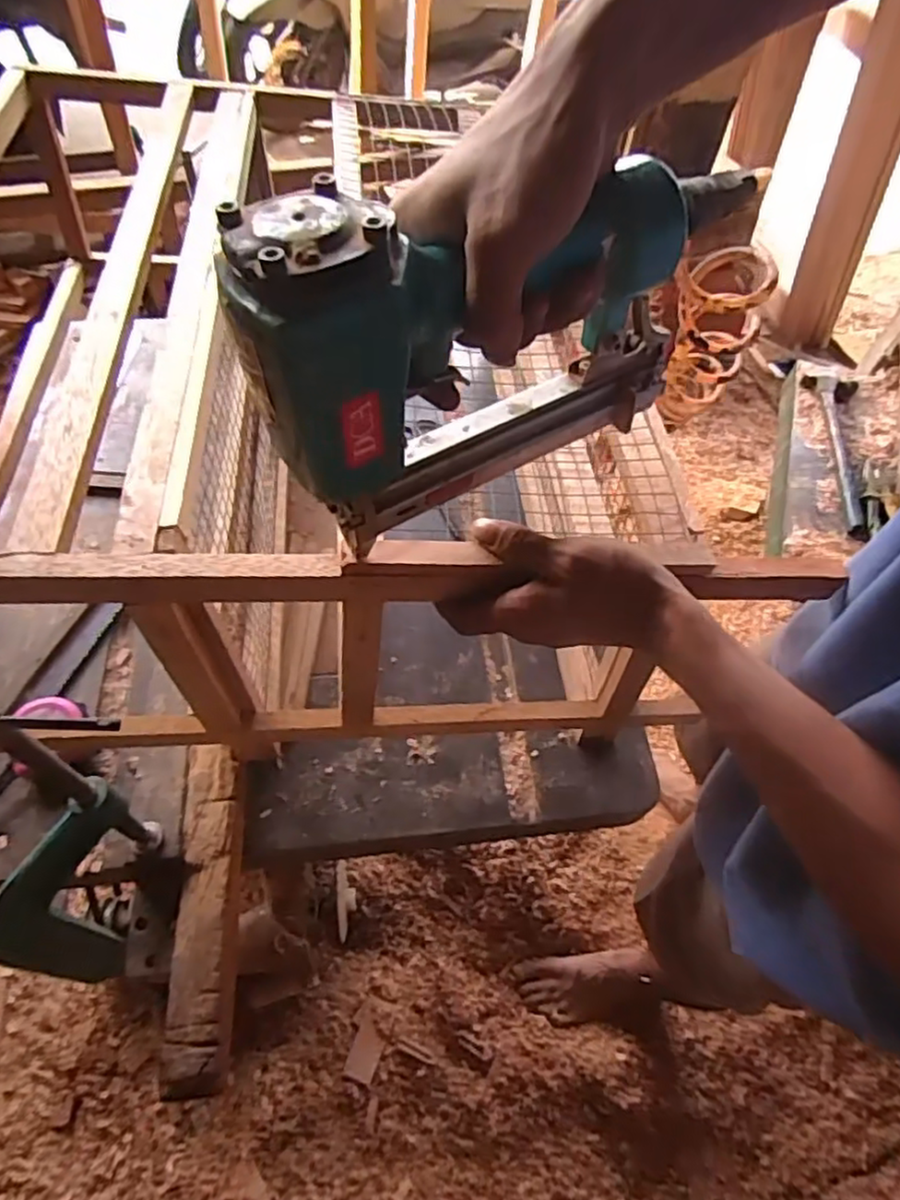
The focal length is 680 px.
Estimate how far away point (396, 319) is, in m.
0.283
